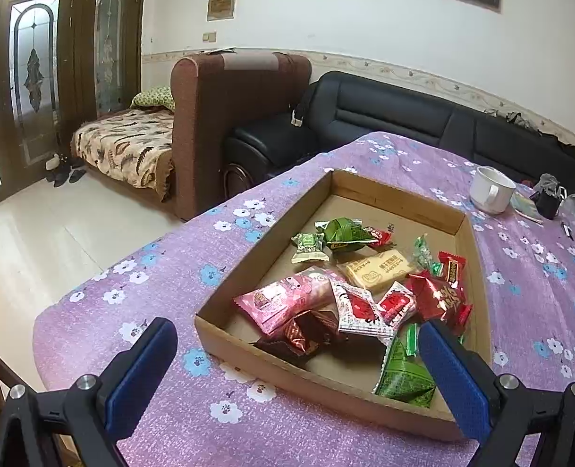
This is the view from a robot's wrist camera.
- Please tell me the depth of the surface at (77, 95) as seen from the camera. Answer in a sentence.
- That's 2018 mm.
- Given the surface at (203, 104) and the surface at (50, 194), return the one farther from the camera. Answer in a sentence.
- The surface at (50, 194) is further away.
- Report the depth value at the surface at (428, 435). Answer in a sentence.
- I'd estimate 141 mm.
- Quick one: depth of the surface at (256, 383)? Tell me briefly.
- Somewhere near 180 mm.
- how far away is the surface at (525, 197) from the camera in this shot
Answer in a sentence.
- It's roughly 519 mm from the lens.
- Calculate the distance from the surface at (428, 435) to the surface at (77, 95). Tell me briefly.
- Close to 3184 mm.
- The surface at (256, 383) and the surface at (525, 197): distance? Tell me briefly.
- About 703 mm, straight-line.
- Is the separation between the surface at (424, 299) and the camera under 500 mm?
- yep
